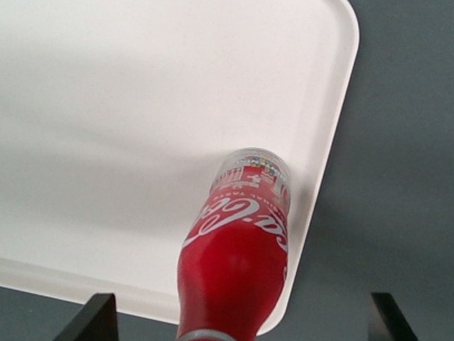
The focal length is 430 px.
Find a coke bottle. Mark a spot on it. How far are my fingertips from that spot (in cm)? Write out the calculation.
Where the fingertips would meet: pixel (238, 301), depth ≈ 15.5 cm
Coke bottle: pixel (237, 254), depth ≈ 18.0 cm
Ahead = object depth - fingertip depth = 18.0 - 15.5 = 2.5 cm
Right of the fingertips ≈ -0.2 cm
Down from the fingertips ≈ -1.1 cm
Total distance = sqrt(ahead^2 + right^2 + down^2) = sqrt(2.5^2 + (-0.2)^2 + (-1.1)^2) = 2.7 cm
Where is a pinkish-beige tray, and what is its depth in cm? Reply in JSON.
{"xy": [71, 54], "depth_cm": 28.4}
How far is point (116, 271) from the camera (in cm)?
33.7
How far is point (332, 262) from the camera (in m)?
0.329
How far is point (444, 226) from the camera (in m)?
0.315
